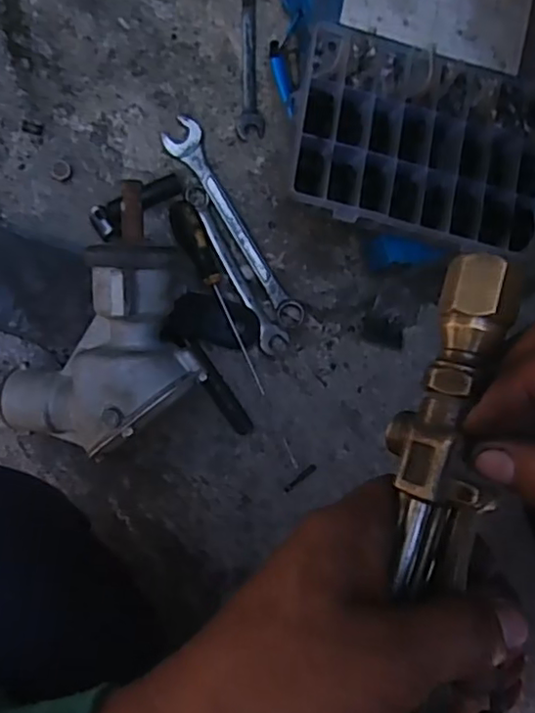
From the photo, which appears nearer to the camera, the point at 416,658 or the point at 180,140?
the point at 416,658

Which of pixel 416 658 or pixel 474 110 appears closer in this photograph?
pixel 416 658

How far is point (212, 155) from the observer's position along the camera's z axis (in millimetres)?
550

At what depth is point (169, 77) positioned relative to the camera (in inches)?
21.13

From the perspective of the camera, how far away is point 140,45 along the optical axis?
0.523 metres

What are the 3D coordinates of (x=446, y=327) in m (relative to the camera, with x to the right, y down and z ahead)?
(0.067, -0.011, 0.233)

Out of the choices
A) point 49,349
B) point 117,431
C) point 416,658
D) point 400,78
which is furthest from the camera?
point 49,349

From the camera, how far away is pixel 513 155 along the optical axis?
47.9 cm

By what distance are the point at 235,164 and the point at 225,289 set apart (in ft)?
0.363

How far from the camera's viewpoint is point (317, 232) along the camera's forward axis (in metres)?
0.545

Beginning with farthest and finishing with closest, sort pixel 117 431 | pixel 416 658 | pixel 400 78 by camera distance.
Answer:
pixel 400 78 > pixel 117 431 > pixel 416 658

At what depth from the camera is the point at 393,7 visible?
495mm

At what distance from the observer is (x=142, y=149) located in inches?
21.62

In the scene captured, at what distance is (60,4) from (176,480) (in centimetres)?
41.9

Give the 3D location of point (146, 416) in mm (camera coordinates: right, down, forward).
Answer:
(-85, 42, 423)

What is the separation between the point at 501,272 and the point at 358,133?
283 millimetres

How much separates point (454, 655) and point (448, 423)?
0.254ft

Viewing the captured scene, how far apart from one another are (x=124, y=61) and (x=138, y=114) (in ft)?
0.143

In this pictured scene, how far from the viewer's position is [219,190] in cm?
54.6

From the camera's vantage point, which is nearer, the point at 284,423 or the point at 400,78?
the point at 400,78

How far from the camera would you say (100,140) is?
21.22 inches

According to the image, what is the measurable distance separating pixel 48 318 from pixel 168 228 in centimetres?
13.1

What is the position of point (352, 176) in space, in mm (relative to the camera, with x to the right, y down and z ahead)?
(62, -132, 457)
